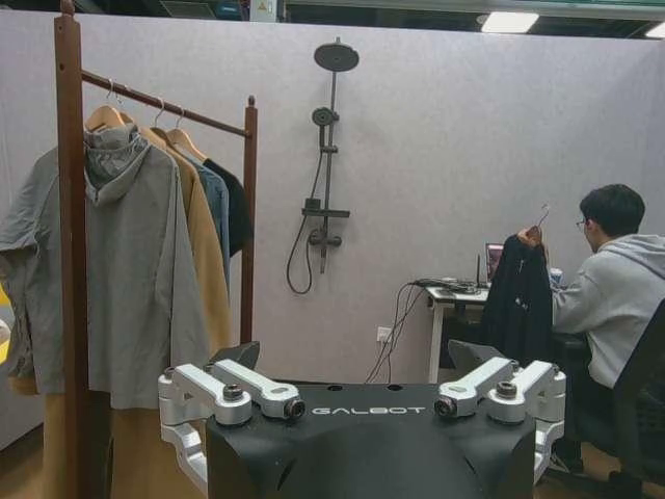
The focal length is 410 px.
Pixel (558,334) lies at roughly 1.5 metres from the camera.
Along the camera's viewing axis, pixel (617,421) is 1.3 metres out.
The camera sees pixel (118,38) at a depth of 2.4 metres.
Relative to the camera, pixel (511,281) sits at a depth of 1.7 metres.
The depth of pixel (650,446) is 1.3 metres.
Relative to the camera, pixel (319,210) sits at a depth of 2.3 metres.
The straight-line distance between pixel (511,281) and pixel (227,307) is 1.2 metres.
Pixel (227,307) sits 1.1 metres from the camera.
